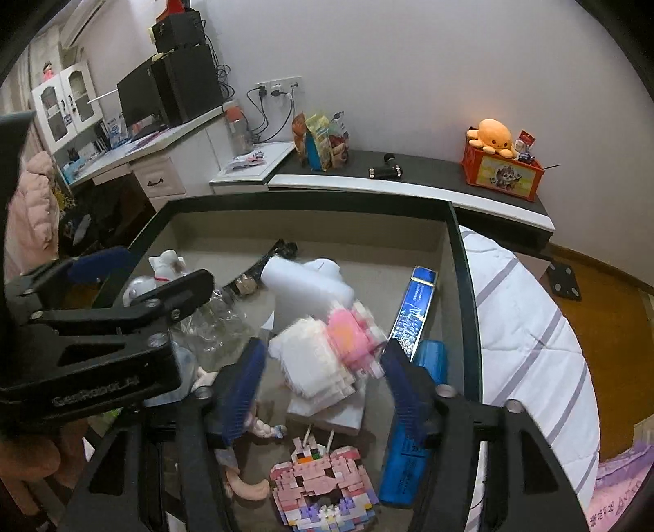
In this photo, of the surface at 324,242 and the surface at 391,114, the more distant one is the surface at 391,114.
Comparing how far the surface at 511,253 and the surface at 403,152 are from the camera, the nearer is the surface at 511,253.
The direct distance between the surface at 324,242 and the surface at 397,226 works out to 68 millimeters.
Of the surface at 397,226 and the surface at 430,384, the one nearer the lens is the surface at 430,384.
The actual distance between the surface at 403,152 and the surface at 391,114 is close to 196 millimeters.
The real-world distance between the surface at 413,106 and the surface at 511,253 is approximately 973 millimeters.
